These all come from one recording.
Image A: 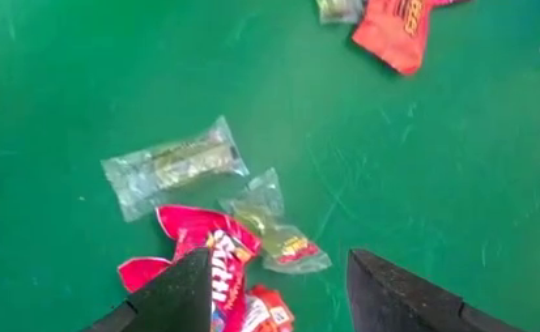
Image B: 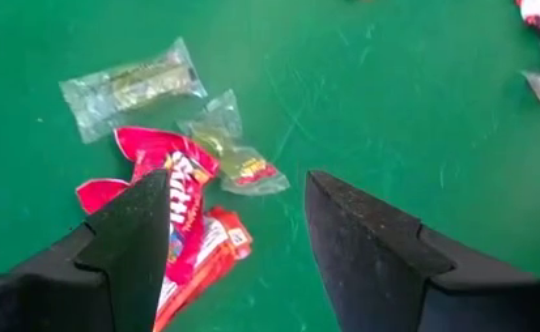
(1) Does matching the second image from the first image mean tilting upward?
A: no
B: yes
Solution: A
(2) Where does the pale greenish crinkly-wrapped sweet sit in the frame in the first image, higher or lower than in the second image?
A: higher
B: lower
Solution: B
